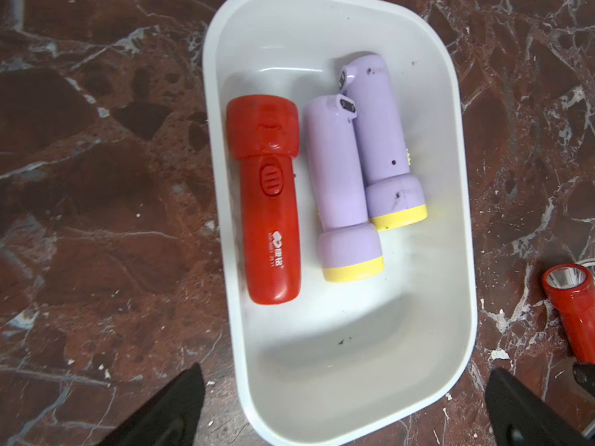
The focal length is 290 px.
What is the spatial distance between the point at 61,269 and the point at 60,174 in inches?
2.06

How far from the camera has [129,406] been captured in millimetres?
206

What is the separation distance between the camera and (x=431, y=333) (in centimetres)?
22.2

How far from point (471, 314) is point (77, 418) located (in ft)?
0.842

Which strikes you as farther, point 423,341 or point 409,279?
point 409,279

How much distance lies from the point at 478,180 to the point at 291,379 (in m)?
0.246

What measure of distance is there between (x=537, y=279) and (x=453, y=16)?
0.925ft

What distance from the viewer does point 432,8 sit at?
0.261m

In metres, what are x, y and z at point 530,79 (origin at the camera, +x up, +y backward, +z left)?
(0.155, -0.294, -0.266)

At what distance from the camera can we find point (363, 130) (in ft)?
0.690

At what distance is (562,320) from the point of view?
0.967ft

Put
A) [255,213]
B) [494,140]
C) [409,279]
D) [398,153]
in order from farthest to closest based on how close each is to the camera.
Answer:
[494,140], [409,279], [398,153], [255,213]

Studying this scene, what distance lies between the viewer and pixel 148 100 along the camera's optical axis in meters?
0.208

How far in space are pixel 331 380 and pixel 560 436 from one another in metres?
0.175

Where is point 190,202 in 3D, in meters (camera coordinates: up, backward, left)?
(0.013, -0.214, 0.070)

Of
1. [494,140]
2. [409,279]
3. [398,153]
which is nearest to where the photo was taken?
[398,153]

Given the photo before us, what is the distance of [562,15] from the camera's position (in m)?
0.307

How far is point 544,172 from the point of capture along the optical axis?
0.300 metres

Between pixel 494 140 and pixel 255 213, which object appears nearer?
pixel 255 213

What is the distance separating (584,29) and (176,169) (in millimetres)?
504

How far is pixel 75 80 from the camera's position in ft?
0.653

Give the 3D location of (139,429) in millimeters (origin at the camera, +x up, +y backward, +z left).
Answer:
(-45, -76, 36)

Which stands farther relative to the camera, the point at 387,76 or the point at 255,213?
the point at 387,76
